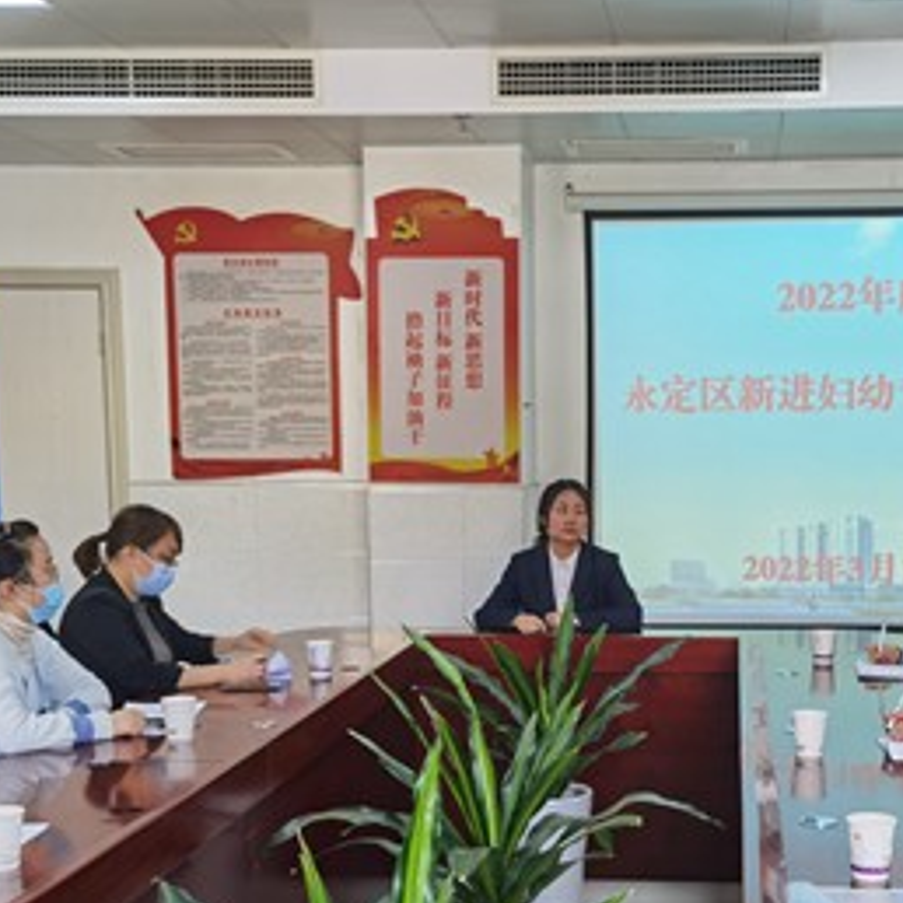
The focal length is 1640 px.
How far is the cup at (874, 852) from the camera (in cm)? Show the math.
Edges: (871, 810), (871, 885)
Physical size: about 11.1 cm
Size in the image = 885 - 810 = 75 px
Depth = focal length * physical size / size in the image = 1640 * 11.1 / 75 = 242.7 cm
